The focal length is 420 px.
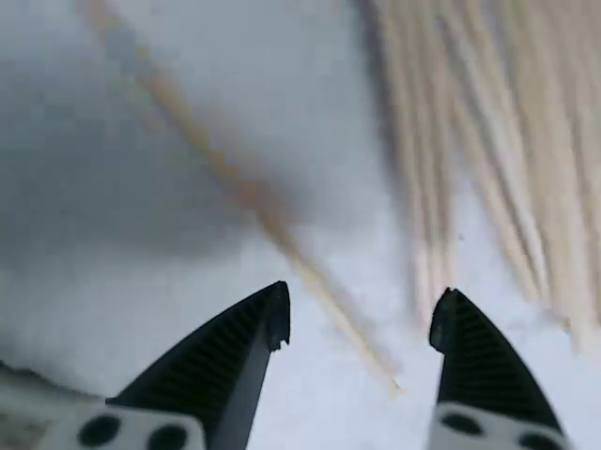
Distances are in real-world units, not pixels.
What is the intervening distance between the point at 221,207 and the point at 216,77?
0.042 meters

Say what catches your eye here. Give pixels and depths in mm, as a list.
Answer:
- stray chopstick [244,193]: 144 mm

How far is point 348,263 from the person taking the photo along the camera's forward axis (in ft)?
0.519

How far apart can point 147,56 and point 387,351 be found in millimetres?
138

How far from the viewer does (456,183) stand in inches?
6.02

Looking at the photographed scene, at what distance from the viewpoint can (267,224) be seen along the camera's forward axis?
5.86 inches

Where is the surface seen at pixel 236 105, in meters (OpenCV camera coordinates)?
(-0.023, -0.038, 0.134)

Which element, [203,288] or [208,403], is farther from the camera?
[203,288]

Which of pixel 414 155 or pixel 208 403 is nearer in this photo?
pixel 208 403

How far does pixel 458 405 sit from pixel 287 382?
10.3 cm

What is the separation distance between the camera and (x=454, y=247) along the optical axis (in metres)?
0.161

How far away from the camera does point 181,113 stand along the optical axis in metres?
0.133

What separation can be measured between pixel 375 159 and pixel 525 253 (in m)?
0.073

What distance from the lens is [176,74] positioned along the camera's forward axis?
129mm

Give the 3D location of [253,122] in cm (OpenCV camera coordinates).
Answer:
(-1.8, -3.3, 13.6)

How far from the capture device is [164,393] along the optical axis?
0.280ft

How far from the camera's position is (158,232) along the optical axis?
0.145 metres
